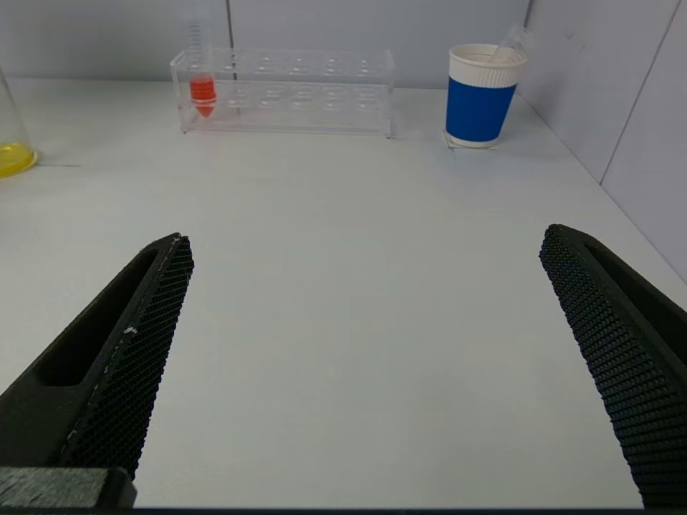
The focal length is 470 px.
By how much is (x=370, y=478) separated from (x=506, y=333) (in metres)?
0.132

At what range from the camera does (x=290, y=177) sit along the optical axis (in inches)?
17.56

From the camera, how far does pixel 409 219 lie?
0.396 m

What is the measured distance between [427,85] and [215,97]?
0.318 meters

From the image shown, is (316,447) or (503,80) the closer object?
(316,447)

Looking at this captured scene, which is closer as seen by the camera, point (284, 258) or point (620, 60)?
point (284, 258)

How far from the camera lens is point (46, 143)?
490mm

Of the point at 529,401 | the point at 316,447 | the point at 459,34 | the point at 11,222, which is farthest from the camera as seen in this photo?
the point at 459,34

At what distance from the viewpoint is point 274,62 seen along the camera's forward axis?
658 mm

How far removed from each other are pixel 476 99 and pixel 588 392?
1.037 ft

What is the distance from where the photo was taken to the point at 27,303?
30.0cm

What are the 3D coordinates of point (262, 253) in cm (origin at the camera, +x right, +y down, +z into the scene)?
(-6.1, -0.3, 35.1)

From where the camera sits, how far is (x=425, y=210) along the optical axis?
41.0 cm

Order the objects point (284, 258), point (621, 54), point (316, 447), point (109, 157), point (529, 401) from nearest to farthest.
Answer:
point (316, 447) < point (529, 401) < point (284, 258) < point (621, 54) < point (109, 157)

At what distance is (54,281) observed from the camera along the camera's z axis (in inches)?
12.55

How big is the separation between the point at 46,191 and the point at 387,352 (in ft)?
1.126

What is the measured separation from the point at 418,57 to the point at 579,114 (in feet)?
0.815

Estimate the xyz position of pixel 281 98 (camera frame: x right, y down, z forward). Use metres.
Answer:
(-0.079, -0.201, 0.590)

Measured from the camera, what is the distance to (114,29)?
63.0cm

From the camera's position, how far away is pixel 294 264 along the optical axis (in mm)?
343

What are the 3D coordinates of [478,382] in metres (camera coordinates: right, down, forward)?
(0.076, 0.071, 0.264)

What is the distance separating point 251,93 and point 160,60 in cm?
16.4
